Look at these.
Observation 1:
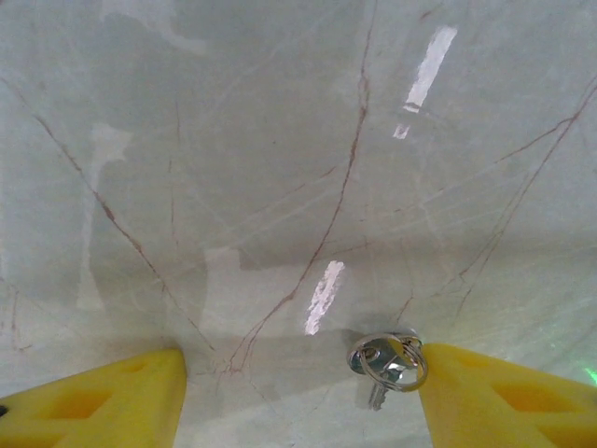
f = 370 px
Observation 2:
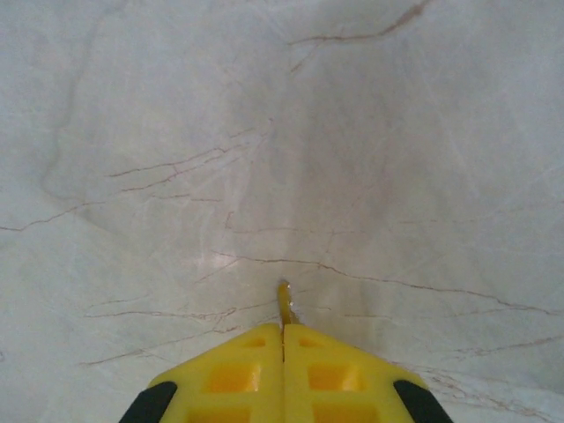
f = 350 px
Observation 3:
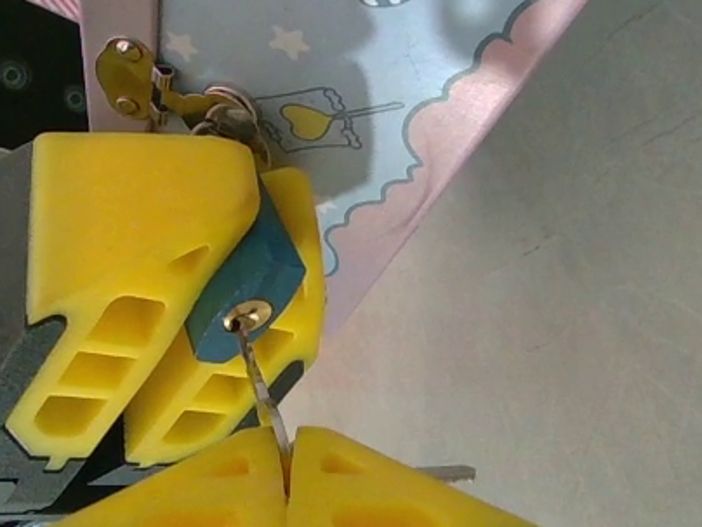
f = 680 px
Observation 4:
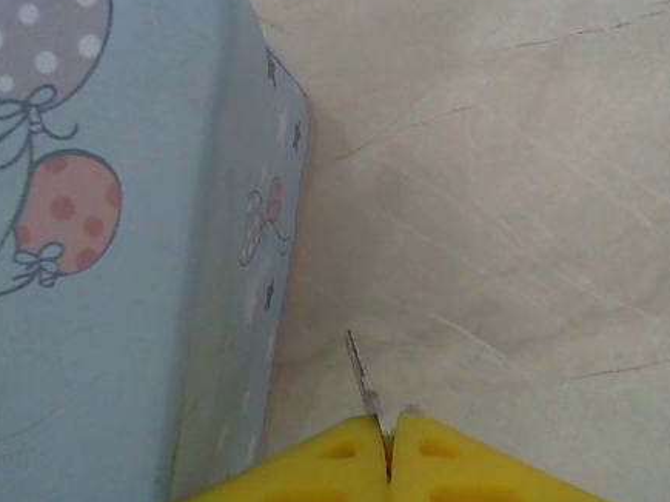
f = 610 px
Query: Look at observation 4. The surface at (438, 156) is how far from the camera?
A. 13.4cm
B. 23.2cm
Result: A.
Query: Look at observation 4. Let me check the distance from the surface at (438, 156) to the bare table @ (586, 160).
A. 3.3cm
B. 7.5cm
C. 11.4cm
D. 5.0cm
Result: A.
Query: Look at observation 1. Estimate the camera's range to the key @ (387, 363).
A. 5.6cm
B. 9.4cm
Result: B.
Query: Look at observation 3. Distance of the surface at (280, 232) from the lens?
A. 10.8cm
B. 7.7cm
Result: A.
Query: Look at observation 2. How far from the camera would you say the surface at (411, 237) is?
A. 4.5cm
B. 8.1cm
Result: B.
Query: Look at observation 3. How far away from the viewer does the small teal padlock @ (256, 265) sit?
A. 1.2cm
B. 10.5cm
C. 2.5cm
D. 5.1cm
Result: B.
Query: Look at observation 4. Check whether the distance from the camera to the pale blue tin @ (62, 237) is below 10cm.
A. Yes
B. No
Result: A.
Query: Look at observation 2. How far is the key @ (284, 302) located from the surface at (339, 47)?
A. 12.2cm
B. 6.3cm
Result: B.
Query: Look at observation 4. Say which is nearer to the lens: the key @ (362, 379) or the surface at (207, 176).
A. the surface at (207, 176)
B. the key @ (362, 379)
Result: A.
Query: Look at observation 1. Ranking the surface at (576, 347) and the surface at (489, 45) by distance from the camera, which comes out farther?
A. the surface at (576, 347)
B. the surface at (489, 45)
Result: A.
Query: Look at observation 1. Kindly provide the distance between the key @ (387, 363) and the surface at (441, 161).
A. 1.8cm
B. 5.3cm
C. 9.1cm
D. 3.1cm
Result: B.
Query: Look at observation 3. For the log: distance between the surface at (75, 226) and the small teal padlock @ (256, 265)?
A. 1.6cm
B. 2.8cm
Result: B.
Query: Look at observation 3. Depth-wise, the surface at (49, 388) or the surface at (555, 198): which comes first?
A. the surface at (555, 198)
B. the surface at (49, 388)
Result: B.
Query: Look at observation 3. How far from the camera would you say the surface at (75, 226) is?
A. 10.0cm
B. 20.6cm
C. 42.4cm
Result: A.
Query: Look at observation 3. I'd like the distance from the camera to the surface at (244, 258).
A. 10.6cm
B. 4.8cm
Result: A.
